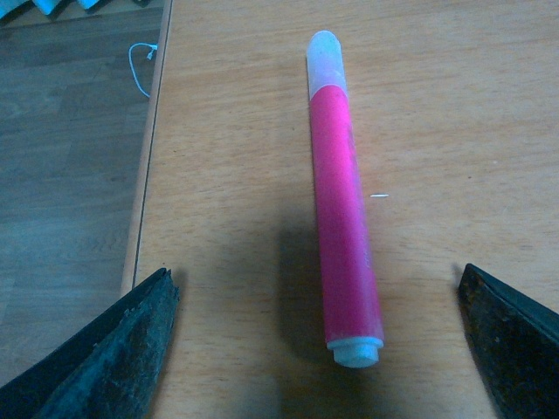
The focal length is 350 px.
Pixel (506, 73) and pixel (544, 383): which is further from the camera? pixel (506, 73)
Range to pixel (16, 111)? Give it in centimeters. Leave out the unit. 90.0
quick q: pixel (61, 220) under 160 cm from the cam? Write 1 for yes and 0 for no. 1
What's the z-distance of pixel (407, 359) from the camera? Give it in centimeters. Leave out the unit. 9.4
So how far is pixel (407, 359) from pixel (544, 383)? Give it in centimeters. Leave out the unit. 3.0
